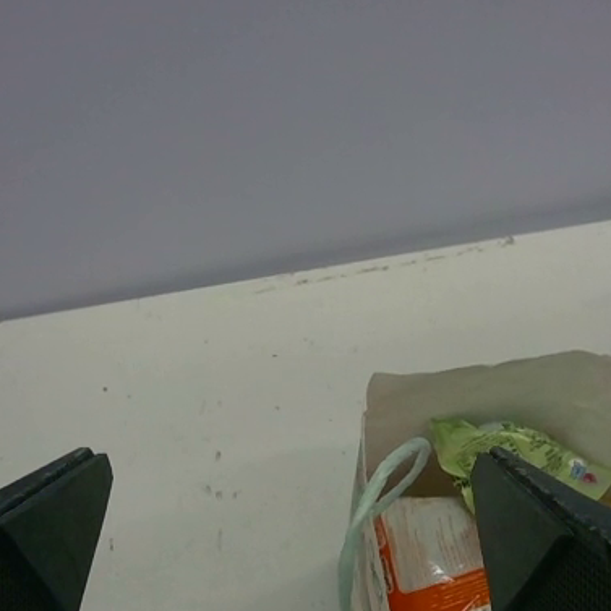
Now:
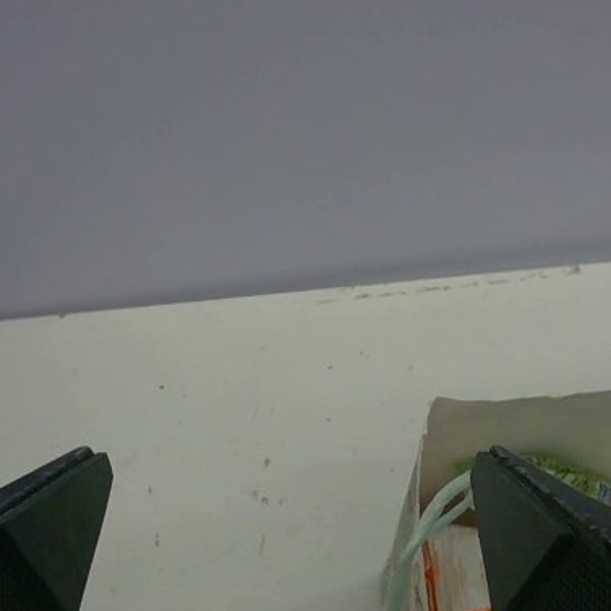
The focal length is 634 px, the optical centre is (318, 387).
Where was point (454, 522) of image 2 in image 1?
[403, 495]
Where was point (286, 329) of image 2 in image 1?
[228, 321]
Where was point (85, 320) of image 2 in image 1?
[19, 326]
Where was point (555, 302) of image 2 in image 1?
[492, 274]
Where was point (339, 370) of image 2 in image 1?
[284, 357]
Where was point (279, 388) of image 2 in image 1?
[225, 380]
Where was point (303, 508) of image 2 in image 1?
[259, 498]
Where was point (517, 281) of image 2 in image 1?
[454, 256]
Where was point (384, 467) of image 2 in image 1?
[336, 451]
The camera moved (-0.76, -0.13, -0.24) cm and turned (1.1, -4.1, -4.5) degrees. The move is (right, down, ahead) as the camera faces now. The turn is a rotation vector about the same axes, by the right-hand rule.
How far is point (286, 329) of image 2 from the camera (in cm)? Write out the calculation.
Same point in image 1: (228, 321)
Lens distortion: small
Corrected for the turn = (228, 321) rotated by (-1.1, 4.1, 4.5) degrees = (279, 329)
Parallax in x = 279 − 286 = -7 px, too small to triangulate
Depth ≈ 65.8 cm
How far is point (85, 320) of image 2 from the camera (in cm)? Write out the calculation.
Same point in image 1: (19, 326)
Lens distortion: small
Corrected for the turn = (19, 326) rotated by (-1.1, 4.1, 4.5) degrees = (78, 319)
Parallax in x = 78 − 85 = -7 px, too small to triangulate
Depth ≈ 68.2 cm
